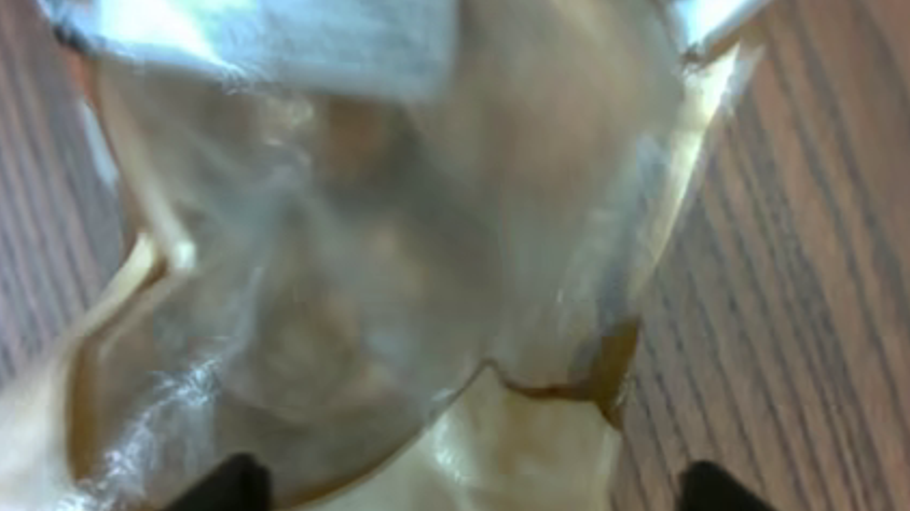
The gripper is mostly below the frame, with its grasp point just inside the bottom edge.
the packet at [361, 221] horizontal offset from tool tip = 2.7 centimetres left
the packet at [361, 221] vertical misalignment, end effector frame = 1.5 centimetres up
fingertip plane to the packet at [361, 221] = 5.9 centimetres
